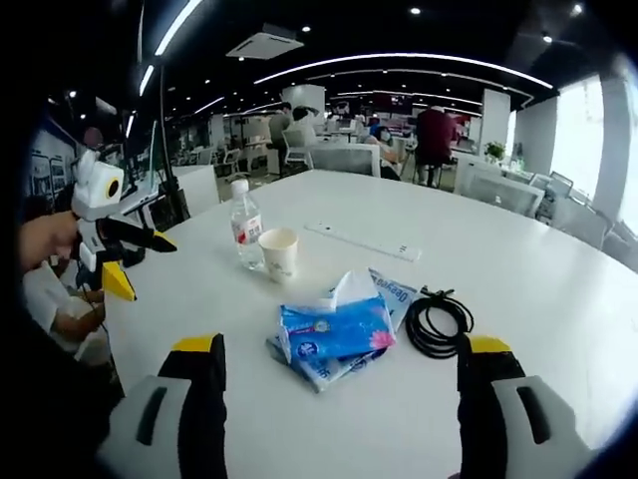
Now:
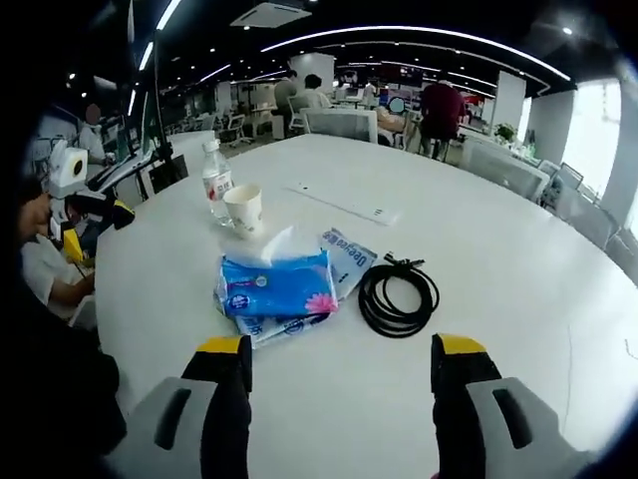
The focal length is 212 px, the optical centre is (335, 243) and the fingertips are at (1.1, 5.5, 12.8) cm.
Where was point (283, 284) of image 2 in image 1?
[346, 327]
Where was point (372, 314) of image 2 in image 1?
[421, 341]
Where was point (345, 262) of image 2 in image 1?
[389, 300]
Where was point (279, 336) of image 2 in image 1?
[346, 375]
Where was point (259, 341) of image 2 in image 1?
[330, 382]
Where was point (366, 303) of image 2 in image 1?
[414, 333]
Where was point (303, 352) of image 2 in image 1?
[368, 387]
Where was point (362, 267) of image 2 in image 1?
[404, 303]
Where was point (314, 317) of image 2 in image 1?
[374, 353]
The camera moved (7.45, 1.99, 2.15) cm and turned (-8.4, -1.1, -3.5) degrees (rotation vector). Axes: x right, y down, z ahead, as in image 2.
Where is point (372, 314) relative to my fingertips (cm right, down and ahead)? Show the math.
Match in image 1: (421, 341)
Lens distortion: too large to triangulate
Depth ≈ 26.0 cm
Right of the camera ≈ 4.8 cm
Down from the camera ≈ 9.1 cm
From the fingertips = (right, down, depth) - fingertips = (4.8, 9.1, 26.0) - (1.1, 5.5, 12.8) = (3.7, 3.6, 13.2) cm
Between the fingers? no
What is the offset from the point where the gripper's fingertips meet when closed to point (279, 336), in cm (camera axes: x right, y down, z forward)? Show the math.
Match in image 1: (346, 375)
Lens distortion: too large to triangulate
Depth ≈ 22.4 cm
Right of the camera ≈ -6.5 cm
Down from the camera ≈ 10.8 cm
From the fingertips = (right, down, depth) - fingertips = (-6.5, 10.8, 22.4) - (1.1, 5.5, 12.8) = (-7.6, 5.3, 9.6) cm
Between the fingers? no
